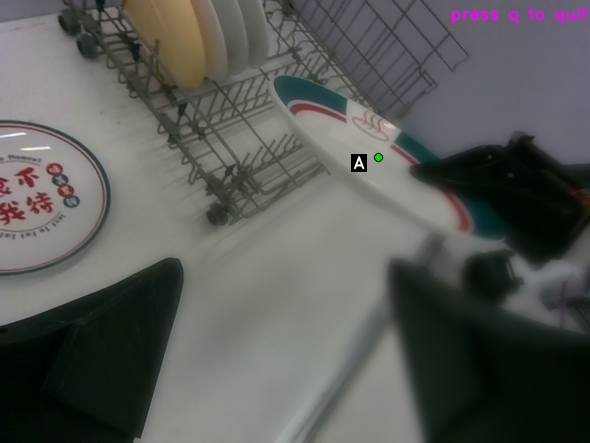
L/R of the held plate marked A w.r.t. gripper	Right.
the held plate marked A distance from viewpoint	315 mm.
